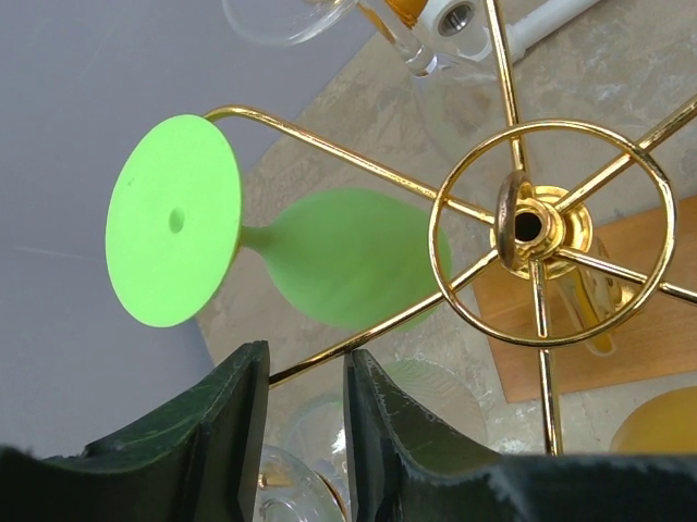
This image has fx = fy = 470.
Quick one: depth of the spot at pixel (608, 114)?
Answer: 405 mm
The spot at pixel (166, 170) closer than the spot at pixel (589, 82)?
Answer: yes
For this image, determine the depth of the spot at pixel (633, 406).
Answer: 371 mm
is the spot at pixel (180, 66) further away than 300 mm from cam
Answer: yes
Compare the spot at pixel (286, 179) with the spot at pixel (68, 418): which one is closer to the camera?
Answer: the spot at pixel (68, 418)
